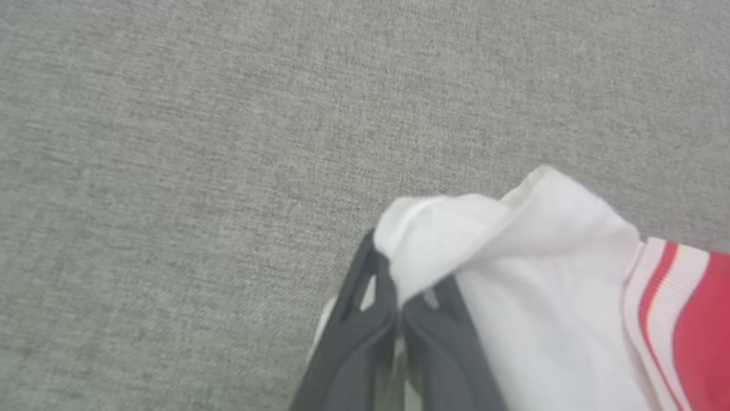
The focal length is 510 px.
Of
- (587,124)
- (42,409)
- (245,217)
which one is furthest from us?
(587,124)

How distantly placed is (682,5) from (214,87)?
0.21 meters

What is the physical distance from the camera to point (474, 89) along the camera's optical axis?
0.568 feet

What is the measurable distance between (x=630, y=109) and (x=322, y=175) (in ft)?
0.39

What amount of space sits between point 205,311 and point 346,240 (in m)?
0.04

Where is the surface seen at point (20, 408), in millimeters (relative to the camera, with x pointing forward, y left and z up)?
(118, 76, -45)

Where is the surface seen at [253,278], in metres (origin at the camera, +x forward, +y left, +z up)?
(0.135, 0.028, -0.019)

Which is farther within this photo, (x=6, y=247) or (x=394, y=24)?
(x=394, y=24)

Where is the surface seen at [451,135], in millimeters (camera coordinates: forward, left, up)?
(163, -27, 23)

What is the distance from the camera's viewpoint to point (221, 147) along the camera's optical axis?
0.490ft

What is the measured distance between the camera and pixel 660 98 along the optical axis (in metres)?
0.19

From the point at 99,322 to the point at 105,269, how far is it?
0.01m

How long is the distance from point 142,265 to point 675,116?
0.19 meters

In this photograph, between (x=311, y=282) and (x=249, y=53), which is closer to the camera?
(x=311, y=282)

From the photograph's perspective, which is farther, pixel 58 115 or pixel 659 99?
pixel 659 99

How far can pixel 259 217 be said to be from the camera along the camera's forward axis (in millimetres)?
142

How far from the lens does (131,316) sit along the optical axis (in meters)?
0.13

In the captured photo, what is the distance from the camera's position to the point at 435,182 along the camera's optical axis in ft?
0.51

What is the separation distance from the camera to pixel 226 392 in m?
0.12

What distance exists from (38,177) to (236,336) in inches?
2.60

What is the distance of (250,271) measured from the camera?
13.6 centimetres

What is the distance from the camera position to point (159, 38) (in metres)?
0.16

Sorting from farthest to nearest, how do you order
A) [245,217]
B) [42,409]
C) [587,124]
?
[587,124] > [245,217] > [42,409]
